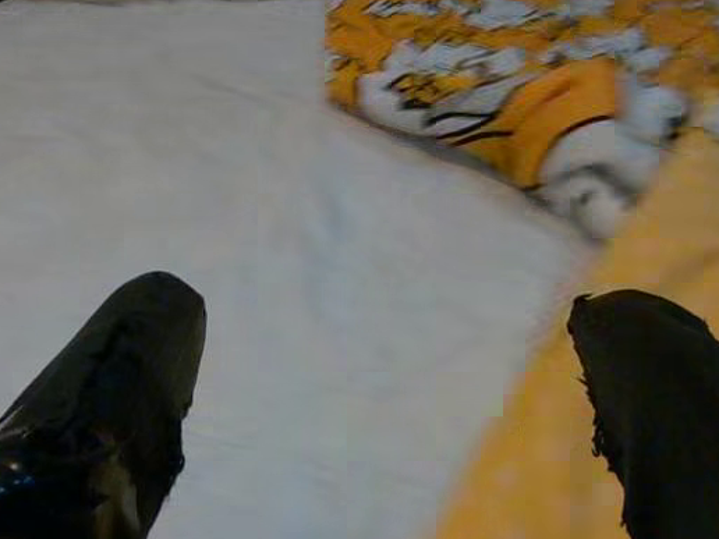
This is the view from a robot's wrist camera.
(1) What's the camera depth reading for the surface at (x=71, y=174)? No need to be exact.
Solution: 21 in
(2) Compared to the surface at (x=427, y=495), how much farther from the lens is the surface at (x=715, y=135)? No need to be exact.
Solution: 6 in
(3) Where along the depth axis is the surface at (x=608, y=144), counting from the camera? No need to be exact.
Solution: 17 in
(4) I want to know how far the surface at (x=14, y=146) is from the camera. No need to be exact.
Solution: 23 in
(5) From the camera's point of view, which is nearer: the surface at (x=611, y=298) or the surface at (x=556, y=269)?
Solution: the surface at (x=611, y=298)
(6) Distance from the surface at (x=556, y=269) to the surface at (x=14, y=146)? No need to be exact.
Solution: 22 in
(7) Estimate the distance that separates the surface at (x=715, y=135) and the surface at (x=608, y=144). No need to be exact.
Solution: 3 in
